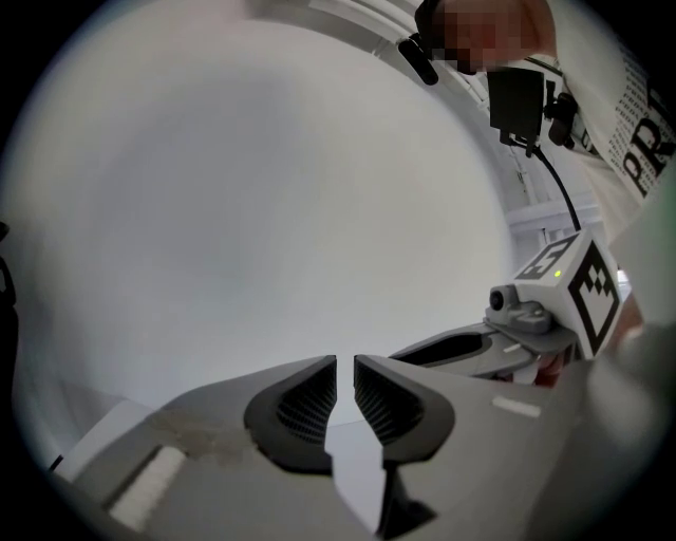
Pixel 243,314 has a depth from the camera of twenty-seven centimetres.
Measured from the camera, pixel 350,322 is thirty-five centimetres away.
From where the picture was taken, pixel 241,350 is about twenty-six centimetres away.
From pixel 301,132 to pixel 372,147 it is twenty-three centimetres.
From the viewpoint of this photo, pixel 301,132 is thirty-four centimetres away.
